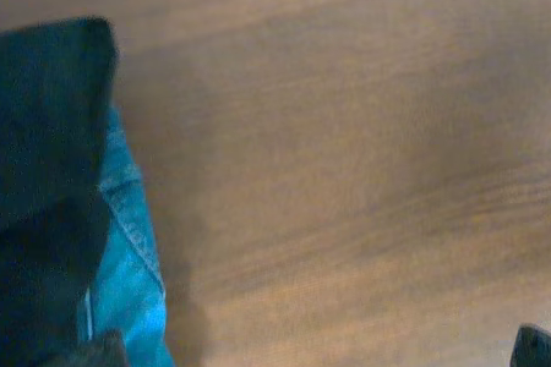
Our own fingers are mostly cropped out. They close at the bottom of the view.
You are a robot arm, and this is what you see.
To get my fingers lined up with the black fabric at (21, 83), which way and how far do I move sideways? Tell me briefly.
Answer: 24.5 centimeters left or so.
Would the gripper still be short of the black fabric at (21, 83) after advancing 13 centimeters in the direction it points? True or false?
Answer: true
